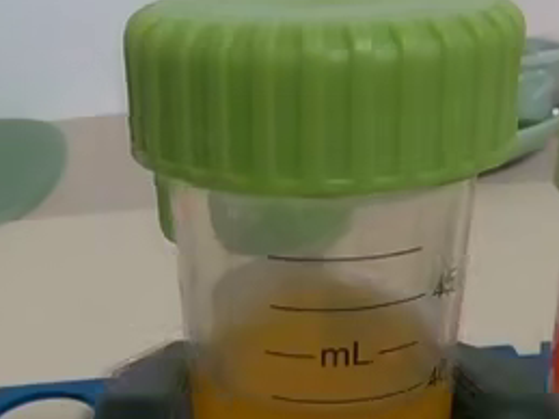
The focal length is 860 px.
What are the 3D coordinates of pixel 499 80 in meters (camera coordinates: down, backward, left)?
(-0.010, -0.072, -0.018)

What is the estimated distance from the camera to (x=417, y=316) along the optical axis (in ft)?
0.258

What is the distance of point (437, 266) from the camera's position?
0.260 ft

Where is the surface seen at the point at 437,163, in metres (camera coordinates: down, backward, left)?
(-0.004, -0.070, -0.012)

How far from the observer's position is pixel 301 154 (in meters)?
0.068

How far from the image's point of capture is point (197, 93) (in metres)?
0.069

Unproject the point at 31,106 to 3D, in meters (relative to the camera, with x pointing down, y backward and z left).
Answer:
(-0.070, -0.591, 0.171)

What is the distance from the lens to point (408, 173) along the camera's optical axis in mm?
69

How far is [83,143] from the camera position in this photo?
548 millimetres

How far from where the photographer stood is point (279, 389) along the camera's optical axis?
7.9cm

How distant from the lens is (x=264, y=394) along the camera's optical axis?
8.0cm

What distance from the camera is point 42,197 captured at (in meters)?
0.461

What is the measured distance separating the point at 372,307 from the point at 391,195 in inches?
0.43

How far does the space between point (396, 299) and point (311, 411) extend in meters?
0.013
